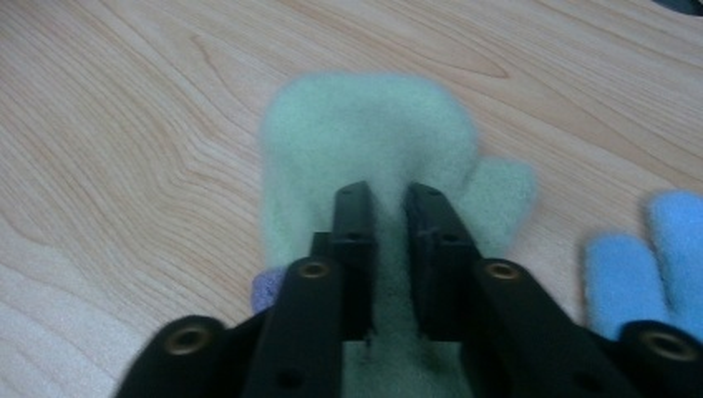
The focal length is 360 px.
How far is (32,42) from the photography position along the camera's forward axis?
0.159m

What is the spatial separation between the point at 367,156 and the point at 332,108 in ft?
0.079

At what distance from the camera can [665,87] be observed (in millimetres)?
144

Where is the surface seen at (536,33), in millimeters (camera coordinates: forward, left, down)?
(157, -81, -72)

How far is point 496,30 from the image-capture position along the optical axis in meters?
0.158

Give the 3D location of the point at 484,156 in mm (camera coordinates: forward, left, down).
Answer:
(118, -44, -14)

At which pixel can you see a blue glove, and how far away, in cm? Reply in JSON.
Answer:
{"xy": [654, 256], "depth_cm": 11.0}

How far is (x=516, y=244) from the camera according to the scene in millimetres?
104

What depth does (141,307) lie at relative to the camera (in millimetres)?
110

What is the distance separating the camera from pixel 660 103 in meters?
0.140

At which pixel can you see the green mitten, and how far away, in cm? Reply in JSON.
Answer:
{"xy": [365, 141], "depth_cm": 10.8}

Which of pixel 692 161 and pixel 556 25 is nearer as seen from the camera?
pixel 692 161

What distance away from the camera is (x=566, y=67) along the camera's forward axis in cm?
14.9

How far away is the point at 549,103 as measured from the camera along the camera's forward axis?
14.1cm

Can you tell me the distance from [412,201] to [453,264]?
0.98 inches

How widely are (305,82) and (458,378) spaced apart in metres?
0.104

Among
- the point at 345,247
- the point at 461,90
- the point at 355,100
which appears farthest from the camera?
the point at 461,90

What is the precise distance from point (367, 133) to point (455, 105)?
0.038 metres
